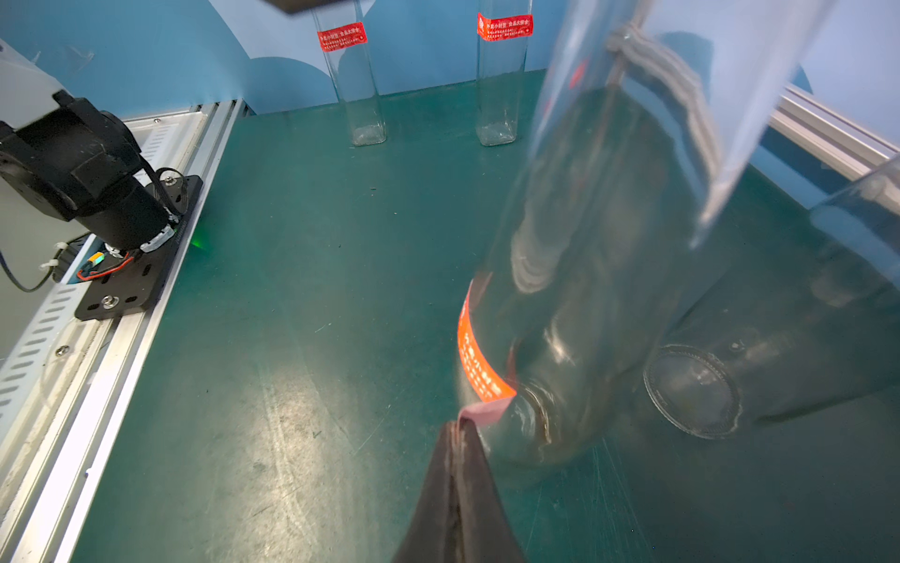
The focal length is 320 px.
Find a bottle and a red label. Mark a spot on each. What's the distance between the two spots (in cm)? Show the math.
Bottle: at (342, 36), depth ≈ 37.5 cm
Red label: at (507, 28), depth ≈ 35.7 cm
Difference across the image ≈ 19.4 cm
Depth difference = 37.5 - 35.7 = 1.8 cm
Straight-line distance = √(difference across the image² + depth difference²) = √(19.4² + 1.8²) = 19.5 cm
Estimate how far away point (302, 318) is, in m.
0.319
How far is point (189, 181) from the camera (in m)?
0.444
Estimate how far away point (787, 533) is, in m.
0.214
